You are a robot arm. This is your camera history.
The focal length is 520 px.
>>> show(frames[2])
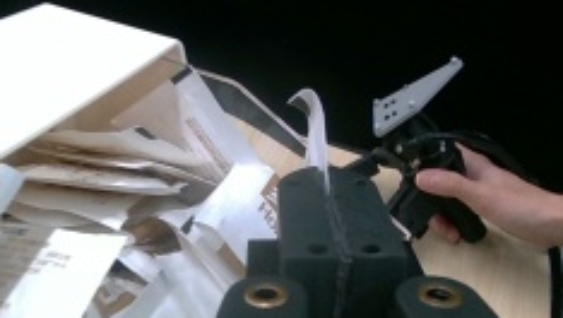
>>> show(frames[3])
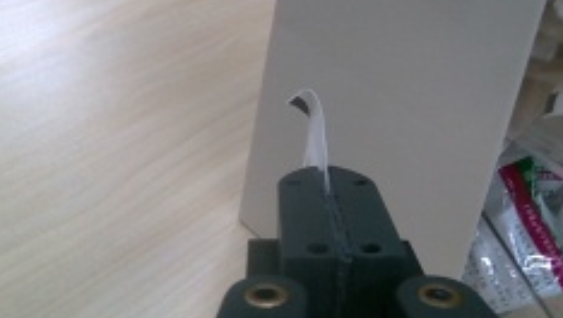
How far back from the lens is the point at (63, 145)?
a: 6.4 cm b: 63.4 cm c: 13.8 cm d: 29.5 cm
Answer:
d
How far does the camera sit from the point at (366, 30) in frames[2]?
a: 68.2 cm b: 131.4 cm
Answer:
a
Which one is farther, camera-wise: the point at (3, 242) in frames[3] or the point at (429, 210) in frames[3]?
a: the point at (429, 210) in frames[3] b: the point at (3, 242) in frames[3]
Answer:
b
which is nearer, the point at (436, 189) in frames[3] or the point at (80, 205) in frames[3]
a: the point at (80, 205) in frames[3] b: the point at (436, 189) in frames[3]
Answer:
b
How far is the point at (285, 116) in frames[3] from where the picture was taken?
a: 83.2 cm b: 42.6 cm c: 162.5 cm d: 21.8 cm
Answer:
d
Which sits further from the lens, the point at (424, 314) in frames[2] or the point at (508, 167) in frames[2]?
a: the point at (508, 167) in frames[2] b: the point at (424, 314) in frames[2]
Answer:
a
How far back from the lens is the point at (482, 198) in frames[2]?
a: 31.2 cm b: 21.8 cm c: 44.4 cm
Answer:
c
